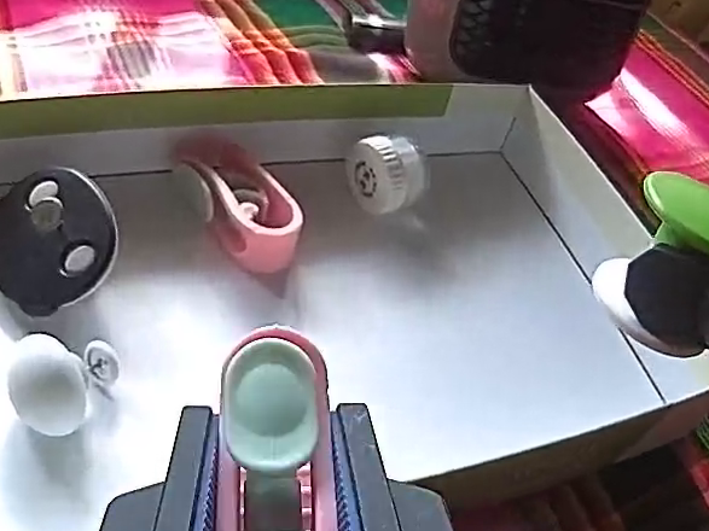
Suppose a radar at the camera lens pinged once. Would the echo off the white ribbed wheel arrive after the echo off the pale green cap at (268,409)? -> yes
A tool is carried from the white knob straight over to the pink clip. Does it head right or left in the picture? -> right
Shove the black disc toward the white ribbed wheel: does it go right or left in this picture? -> right
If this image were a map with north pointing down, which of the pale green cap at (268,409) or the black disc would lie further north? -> the pale green cap
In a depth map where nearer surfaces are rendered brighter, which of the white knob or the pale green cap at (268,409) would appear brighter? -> the pale green cap
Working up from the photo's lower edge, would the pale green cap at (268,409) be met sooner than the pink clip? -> yes
